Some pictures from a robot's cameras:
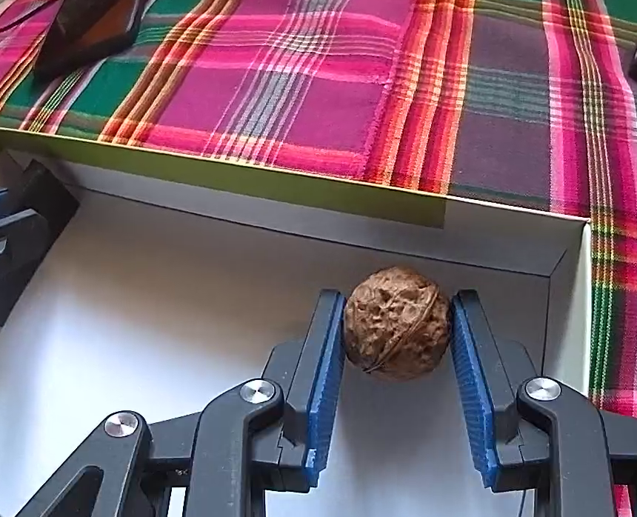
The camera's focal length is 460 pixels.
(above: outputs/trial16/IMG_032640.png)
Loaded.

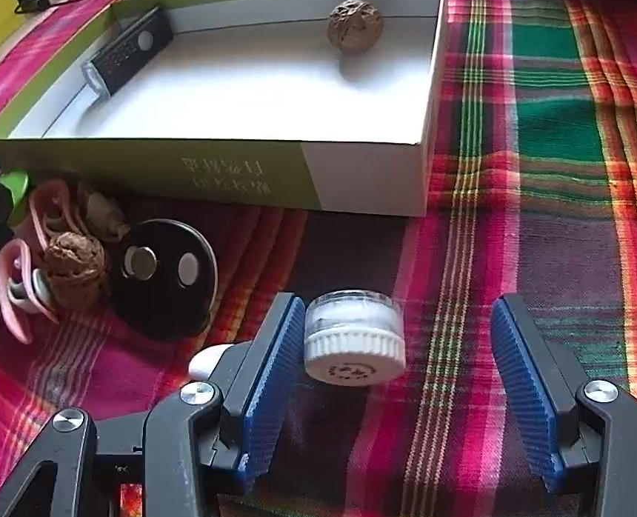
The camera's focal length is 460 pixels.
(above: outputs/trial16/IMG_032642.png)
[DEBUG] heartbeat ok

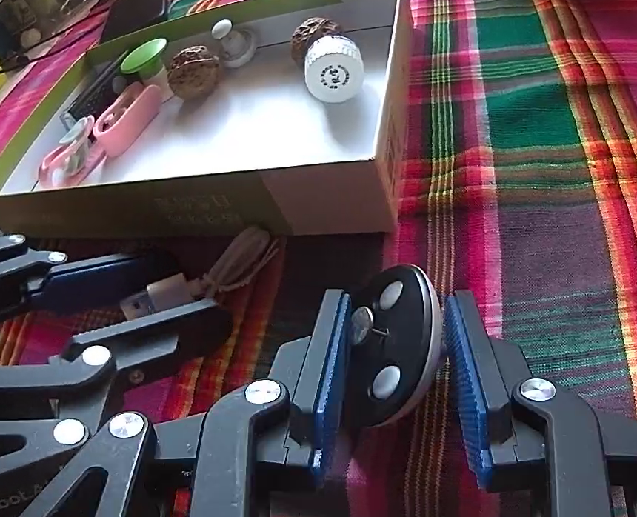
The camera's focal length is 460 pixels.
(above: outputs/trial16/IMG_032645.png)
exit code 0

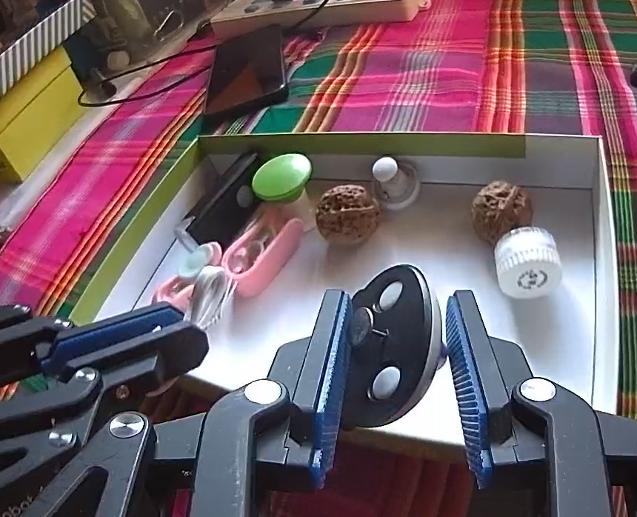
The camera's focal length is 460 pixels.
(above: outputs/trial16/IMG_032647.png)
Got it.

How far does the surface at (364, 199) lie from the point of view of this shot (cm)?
Somewhere near 21.7 cm.

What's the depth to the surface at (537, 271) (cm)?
Close to 16.6 cm.

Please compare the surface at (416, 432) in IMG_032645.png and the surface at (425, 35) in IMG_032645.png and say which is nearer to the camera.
The nearer one is the surface at (416, 432) in IMG_032645.png.

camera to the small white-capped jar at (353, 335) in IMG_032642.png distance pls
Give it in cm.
The camera is 11.0 cm from the small white-capped jar at (353, 335) in IMG_032642.png.

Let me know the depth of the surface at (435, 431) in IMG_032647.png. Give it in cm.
Around 16.3 cm.

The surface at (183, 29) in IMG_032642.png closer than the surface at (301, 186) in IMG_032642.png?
no

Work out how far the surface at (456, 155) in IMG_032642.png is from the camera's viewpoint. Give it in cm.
That's 17.0 cm.

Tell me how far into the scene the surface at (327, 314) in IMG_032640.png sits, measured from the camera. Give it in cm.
It's about 11.0 cm away.

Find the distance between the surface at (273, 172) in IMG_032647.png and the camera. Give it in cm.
About 24.1 cm.

